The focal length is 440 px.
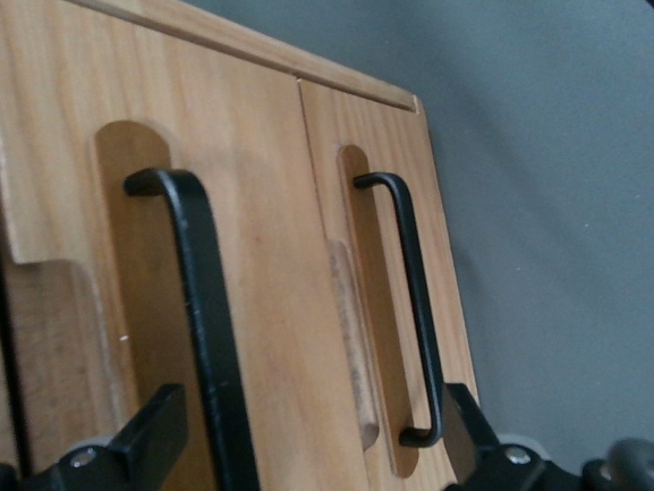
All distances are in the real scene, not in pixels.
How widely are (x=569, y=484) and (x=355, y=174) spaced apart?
0.212 meters

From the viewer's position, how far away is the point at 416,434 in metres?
0.263

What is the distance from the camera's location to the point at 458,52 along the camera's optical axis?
1.150ft

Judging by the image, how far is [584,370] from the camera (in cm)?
31.7

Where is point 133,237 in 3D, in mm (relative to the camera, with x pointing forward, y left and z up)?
(169, 75, 3)

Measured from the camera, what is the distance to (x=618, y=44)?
286 millimetres

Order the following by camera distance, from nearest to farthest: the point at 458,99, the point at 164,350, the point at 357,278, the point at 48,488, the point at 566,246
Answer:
the point at 48,488, the point at 164,350, the point at 357,278, the point at 566,246, the point at 458,99

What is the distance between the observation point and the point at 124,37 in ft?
0.595

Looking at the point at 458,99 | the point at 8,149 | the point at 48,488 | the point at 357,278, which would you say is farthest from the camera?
the point at 458,99

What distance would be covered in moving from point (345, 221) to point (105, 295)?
0.141m

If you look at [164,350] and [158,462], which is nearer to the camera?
[158,462]

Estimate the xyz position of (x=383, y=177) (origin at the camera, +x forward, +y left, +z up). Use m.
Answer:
(0.256, -0.033, 0.040)

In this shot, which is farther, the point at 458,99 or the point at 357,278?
the point at 458,99

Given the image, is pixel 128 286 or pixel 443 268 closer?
pixel 128 286

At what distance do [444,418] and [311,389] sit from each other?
103 millimetres

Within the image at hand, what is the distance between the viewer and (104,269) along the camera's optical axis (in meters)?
0.160

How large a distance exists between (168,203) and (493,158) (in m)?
0.279

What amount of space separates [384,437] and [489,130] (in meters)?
0.241

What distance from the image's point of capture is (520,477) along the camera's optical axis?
0.286 ft

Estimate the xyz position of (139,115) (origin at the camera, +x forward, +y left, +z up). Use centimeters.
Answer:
(18.1, 7.7, 5.4)

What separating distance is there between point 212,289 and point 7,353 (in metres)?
0.067

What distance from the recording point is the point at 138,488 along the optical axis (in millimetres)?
108

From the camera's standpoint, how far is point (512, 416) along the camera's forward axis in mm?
353
